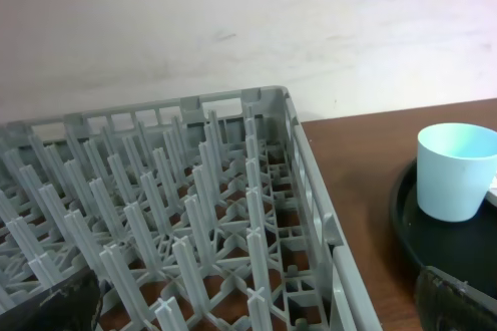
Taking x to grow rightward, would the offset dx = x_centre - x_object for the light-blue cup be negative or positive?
negative
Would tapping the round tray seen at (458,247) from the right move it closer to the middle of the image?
yes
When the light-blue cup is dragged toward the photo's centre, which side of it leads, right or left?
left
